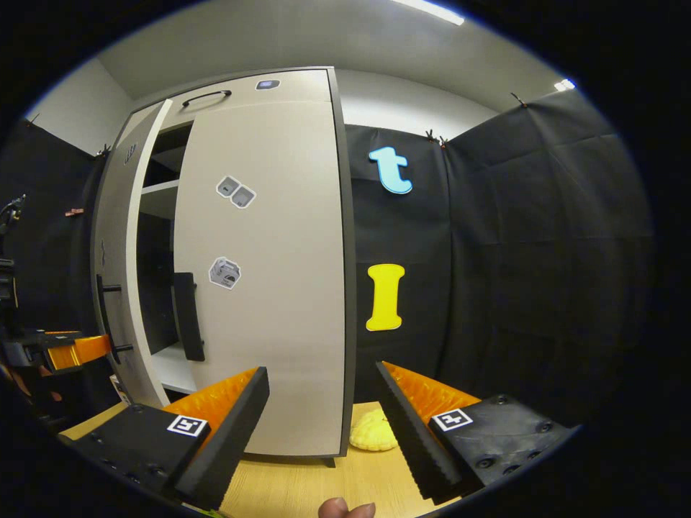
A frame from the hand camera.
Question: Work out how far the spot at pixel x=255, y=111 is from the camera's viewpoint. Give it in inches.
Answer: 12.8 in from the camera.

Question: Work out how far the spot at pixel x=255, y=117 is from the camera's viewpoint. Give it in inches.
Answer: 12.7 in from the camera.

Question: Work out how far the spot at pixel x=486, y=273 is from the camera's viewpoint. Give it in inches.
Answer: 35.9 in from the camera.

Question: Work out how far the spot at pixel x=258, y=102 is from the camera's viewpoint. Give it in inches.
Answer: 13.4 in from the camera.

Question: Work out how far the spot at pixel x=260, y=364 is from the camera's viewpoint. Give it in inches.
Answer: 12.0 in from the camera.

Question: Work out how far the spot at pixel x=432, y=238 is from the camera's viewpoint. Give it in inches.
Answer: 43.9 in from the camera.

